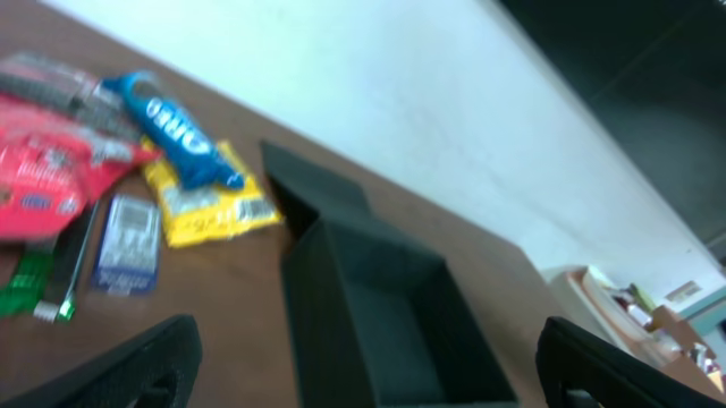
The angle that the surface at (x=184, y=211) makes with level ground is 27°.
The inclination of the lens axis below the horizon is 25°.
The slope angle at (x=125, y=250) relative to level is 1°.
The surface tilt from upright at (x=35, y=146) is 79°.
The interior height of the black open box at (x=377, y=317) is 7.8 centimeters.
